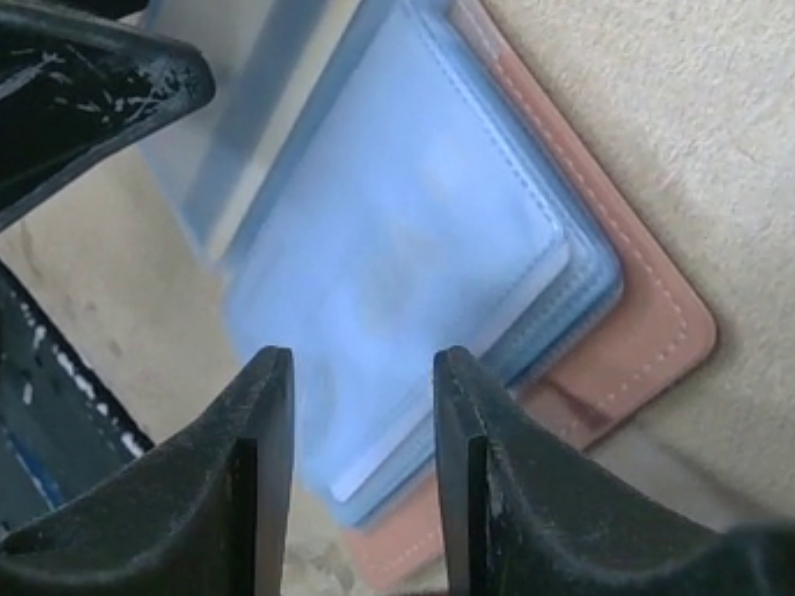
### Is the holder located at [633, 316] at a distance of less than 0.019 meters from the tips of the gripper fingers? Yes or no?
No

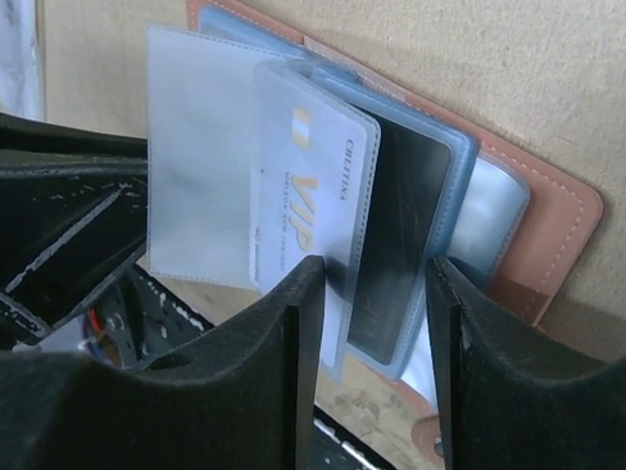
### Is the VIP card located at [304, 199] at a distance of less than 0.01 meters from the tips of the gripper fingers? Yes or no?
No

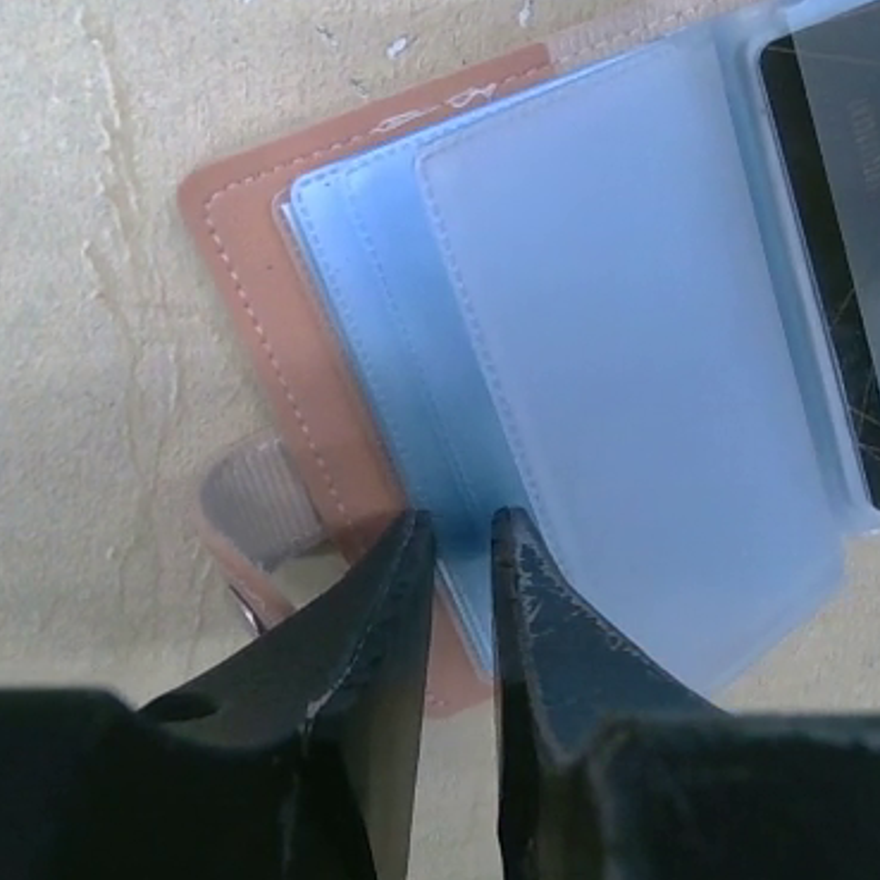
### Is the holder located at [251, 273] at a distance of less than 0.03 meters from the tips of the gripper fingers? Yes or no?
No

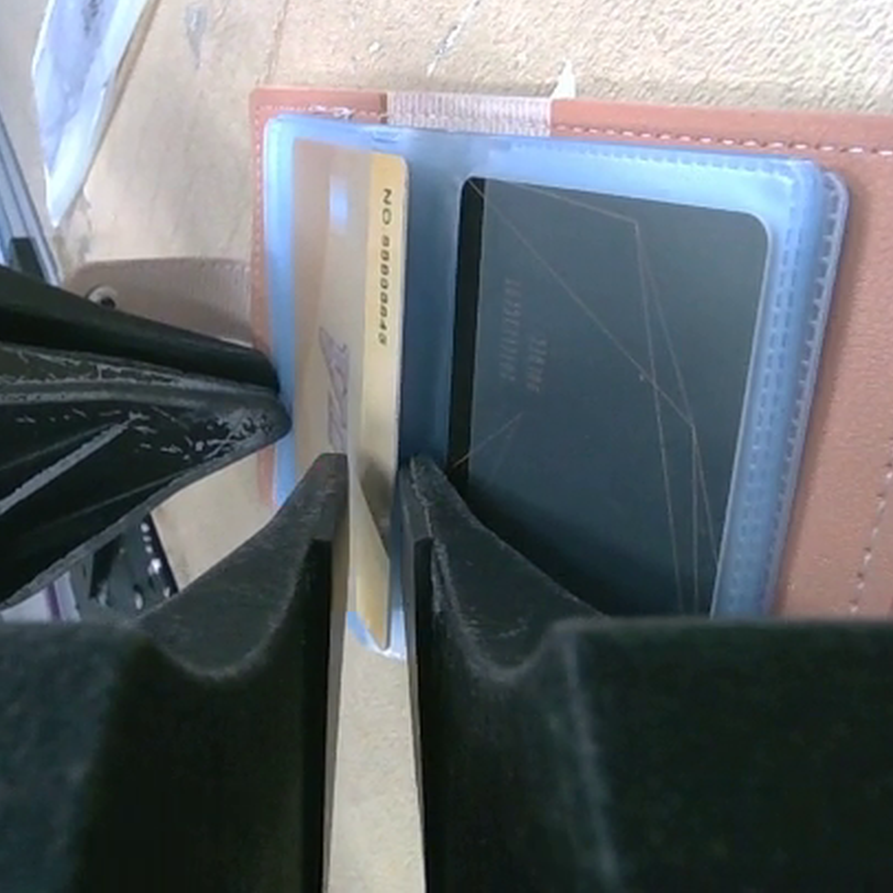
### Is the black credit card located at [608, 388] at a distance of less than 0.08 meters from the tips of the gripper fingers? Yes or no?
Yes

